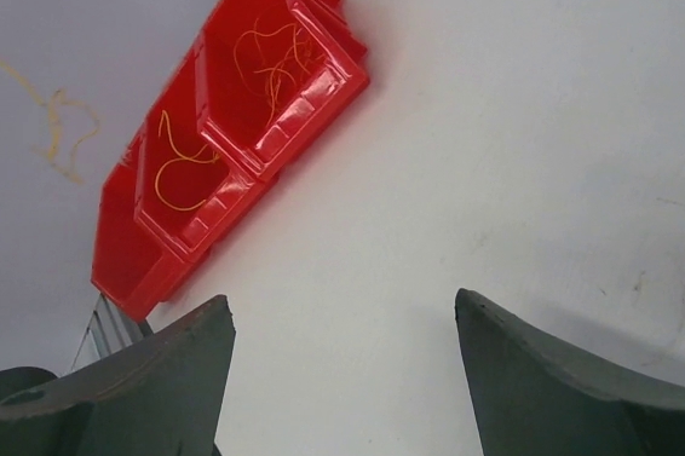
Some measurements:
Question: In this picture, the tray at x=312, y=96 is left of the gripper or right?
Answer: Left.

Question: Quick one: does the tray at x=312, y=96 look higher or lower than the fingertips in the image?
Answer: Higher.

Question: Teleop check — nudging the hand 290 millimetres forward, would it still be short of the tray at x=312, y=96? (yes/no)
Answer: No.

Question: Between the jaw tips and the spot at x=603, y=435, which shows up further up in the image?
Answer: The jaw tips.

